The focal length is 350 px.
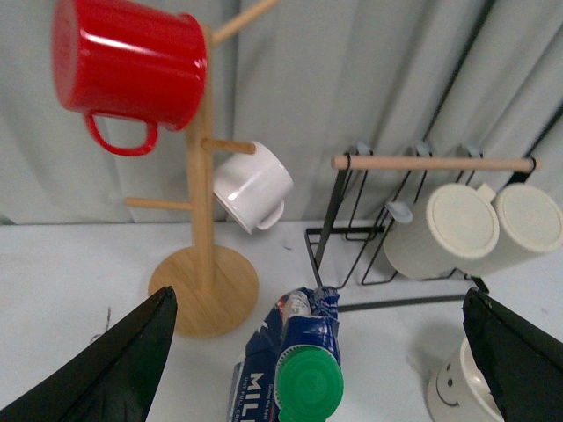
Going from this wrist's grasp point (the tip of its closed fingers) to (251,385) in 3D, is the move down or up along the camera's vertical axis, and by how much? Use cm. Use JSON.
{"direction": "down", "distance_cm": 9.0}

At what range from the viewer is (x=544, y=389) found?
0.07 meters

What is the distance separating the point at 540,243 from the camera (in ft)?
1.09

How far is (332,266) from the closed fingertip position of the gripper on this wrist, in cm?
37.1

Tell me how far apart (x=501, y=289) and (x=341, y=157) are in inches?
12.86

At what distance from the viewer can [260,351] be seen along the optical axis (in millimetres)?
243

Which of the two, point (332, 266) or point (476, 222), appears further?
point (332, 266)

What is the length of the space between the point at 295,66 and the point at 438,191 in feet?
0.58

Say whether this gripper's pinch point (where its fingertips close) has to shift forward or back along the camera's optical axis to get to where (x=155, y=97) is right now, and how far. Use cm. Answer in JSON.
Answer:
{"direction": "forward", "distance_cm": 10.1}

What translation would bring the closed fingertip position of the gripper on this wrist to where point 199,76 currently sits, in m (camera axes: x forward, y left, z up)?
(0.108, 0.058, 0.105)

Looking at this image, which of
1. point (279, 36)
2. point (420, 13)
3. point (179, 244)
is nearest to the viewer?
point (279, 36)

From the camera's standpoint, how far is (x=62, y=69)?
19.3 centimetres

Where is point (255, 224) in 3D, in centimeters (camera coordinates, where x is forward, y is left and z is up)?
(34.9, 2.6, -0.8)

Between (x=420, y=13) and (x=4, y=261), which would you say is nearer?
(x=420, y=13)

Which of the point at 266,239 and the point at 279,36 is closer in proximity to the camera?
the point at 279,36

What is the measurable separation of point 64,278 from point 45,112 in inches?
7.44

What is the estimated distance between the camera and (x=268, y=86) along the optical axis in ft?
1.08

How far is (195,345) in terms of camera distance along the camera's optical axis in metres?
0.37

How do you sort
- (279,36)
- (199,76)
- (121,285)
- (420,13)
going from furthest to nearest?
1. (121,285)
2. (420,13)
3. (279,36)
4. (199,76)

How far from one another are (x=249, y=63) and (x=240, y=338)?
0.906ft

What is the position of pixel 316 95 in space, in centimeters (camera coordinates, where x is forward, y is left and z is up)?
(34.6, -3.4, 12.0)

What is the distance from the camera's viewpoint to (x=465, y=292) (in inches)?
18.31

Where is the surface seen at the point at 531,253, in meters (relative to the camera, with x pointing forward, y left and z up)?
(0.335, -0.241, -0.036)

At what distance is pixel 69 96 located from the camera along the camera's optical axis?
18.9 centimetres

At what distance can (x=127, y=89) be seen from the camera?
7.57 inches

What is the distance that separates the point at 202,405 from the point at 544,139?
0.52 metres

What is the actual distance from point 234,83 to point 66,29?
0.16 m
